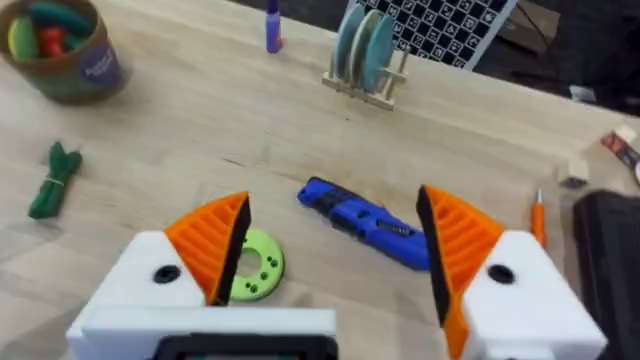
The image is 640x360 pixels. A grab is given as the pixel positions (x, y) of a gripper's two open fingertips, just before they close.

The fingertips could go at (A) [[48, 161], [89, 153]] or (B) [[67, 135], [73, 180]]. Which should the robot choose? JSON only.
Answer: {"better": "A", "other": "slips"}

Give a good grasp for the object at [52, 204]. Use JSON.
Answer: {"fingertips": [[37, 178], [83, 186]]}

